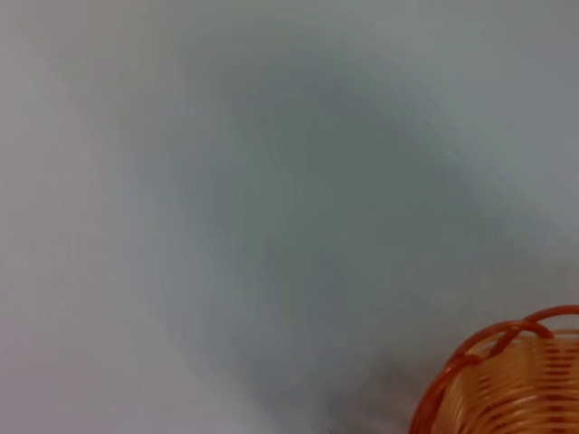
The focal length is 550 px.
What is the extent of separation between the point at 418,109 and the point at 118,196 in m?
0.139

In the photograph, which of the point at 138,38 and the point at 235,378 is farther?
the point at 138,38

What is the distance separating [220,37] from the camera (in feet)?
0.851

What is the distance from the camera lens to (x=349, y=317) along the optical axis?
214 mm

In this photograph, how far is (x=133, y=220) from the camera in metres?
0.220

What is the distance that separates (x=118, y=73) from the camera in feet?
0.806

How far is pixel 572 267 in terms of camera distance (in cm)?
23.4

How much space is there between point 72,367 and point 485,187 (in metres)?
0.182

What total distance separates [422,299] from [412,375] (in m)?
0.030

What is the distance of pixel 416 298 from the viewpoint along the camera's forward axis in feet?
0.722

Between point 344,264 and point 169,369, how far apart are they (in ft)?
0.256

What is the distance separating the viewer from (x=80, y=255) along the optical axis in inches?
8.36

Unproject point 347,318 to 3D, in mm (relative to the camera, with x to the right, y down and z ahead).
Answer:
(25, 38, 214)

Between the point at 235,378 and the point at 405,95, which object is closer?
the point at 235,378

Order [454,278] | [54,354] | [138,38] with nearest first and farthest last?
[54,354] → [454,278] → [138,38]

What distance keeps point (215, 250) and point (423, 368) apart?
9.2 centimetres

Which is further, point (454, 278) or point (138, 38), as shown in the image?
point (138, 38)

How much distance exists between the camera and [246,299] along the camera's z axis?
0.696ft

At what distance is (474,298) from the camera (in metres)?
0.223

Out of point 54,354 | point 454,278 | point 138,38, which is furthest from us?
point 138,38

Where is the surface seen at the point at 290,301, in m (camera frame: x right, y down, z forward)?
(0.003, 0.032, 0.214)

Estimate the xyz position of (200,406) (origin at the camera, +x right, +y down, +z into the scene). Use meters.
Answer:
(-0.029, 0.066, 0.196)

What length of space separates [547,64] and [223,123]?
165mm
